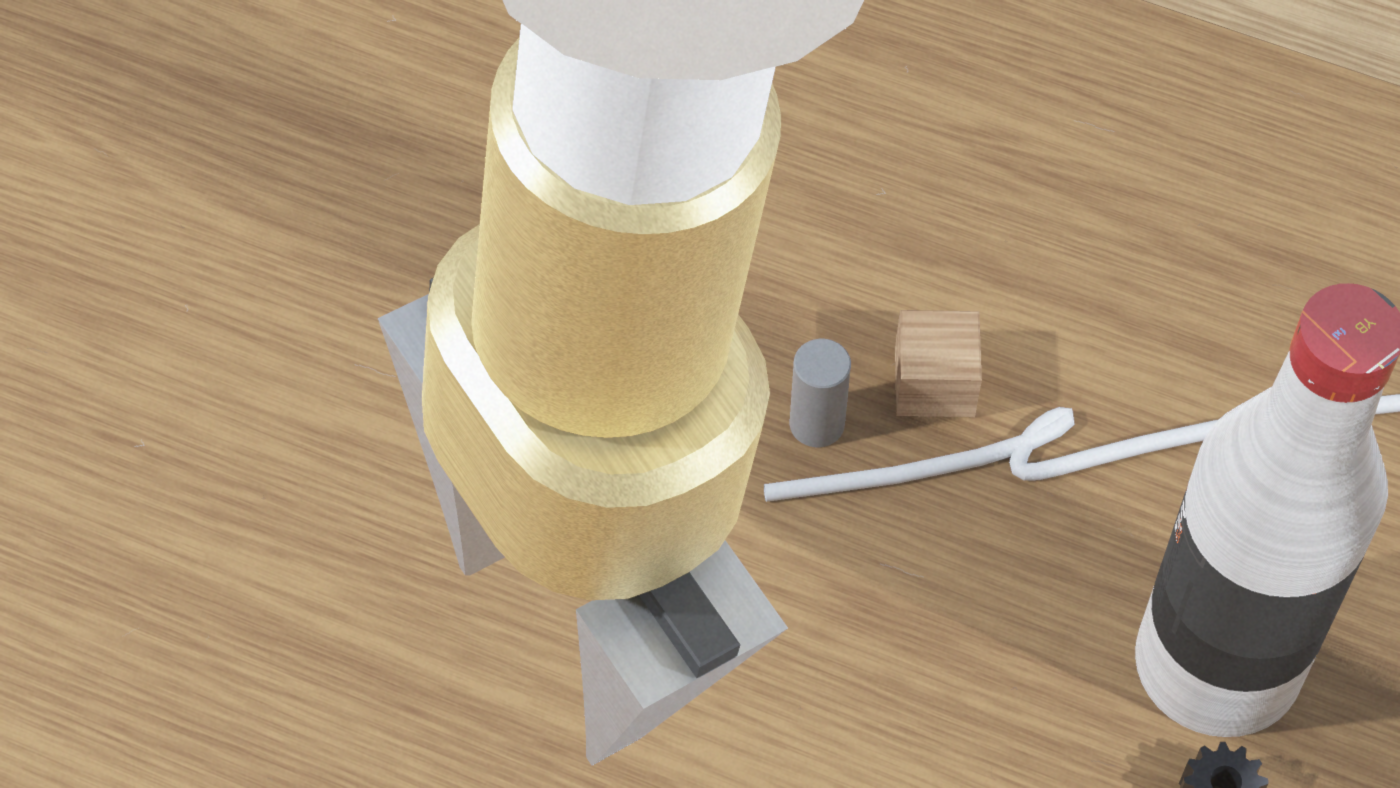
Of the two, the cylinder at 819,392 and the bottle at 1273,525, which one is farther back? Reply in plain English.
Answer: The more distant is the cylinder.
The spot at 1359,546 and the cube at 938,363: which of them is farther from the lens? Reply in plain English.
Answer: That's the cube at 938,363.
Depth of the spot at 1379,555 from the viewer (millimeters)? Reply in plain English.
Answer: Roughly 1035 millimetres from the viewpoint.
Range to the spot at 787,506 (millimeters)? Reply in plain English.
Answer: That's 1043 millimetres.
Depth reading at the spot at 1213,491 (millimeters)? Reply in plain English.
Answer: Its depth is about 884 millimetres.
